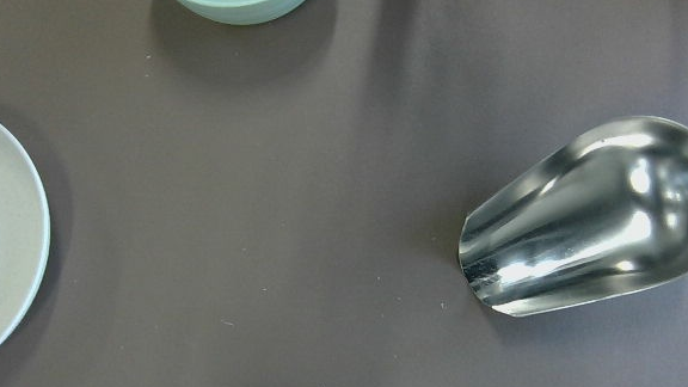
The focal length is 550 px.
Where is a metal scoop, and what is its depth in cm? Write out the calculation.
Position in the image: (587, 220)
Opposite edges: (572, 142), (610, 298)
Apparent size = √((610 − 572)² + (298 − 142)²) = 161 px
Real size ≈ 9.2 cm
Depth = focal length × real size ÷ apparent size = 550 × 9.2 ÷ 161 = 31.4 cm
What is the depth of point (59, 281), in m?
0.376
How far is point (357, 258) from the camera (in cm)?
35.8
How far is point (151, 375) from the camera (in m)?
0.359
